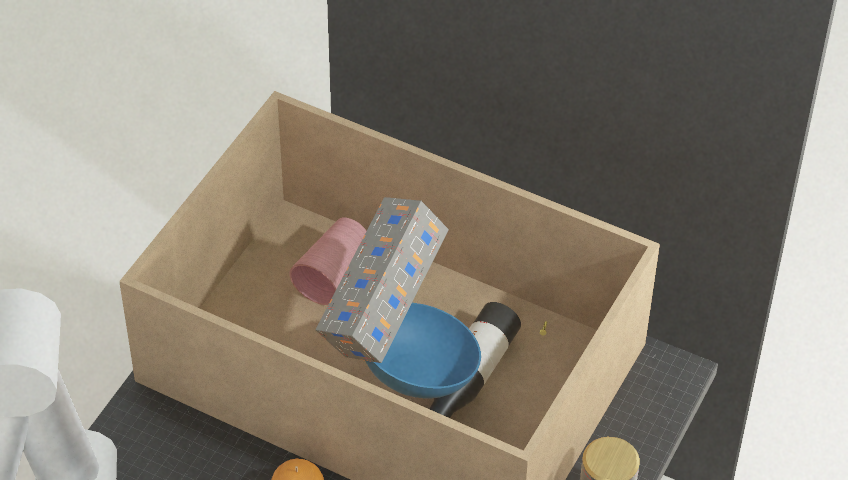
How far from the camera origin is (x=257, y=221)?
3.11 m

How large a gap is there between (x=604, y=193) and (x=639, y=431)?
1.392 ft

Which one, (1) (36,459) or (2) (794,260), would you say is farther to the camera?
(2) (794,260)

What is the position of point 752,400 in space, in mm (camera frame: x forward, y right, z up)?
(3710, 576, -282)

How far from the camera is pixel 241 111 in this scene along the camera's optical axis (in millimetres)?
4153

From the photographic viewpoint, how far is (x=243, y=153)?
2.97 m

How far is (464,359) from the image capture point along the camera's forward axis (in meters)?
2.89

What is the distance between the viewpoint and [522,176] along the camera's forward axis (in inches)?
127.16

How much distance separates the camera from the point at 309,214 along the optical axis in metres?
3.15

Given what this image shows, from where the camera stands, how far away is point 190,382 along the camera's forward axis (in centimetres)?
287.9

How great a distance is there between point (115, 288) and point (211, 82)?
0.55 meters

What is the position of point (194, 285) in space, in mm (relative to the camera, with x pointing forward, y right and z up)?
(2987, -324, -64)

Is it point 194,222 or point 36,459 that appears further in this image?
point 194,222

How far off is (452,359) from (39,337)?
65.2 centimetres

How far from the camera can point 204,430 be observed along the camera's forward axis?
9.513 feet

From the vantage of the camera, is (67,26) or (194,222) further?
(67,26)

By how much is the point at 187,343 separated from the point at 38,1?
5.679ft
